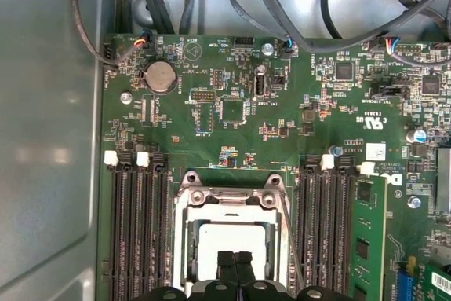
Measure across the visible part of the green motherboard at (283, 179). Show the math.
Physical size ≈ 22.5 cm
Endpoints: (100, 171), (436, 186)
Size in the image = √((436 - 100)² + (186 - 171)²) = 336 px
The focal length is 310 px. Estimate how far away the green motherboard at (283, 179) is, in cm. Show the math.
Depth = focal length · physical size / size in the image = 310 · 22.5 / 336 = 20.8 cm
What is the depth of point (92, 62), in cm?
20.1
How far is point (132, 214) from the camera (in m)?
0.207
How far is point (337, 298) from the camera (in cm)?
10.4
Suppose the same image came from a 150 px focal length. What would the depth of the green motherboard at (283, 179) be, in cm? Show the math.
Depth = focal length · physical size / size in the image = 150 · 22.5 / 336 = 10.0 cm
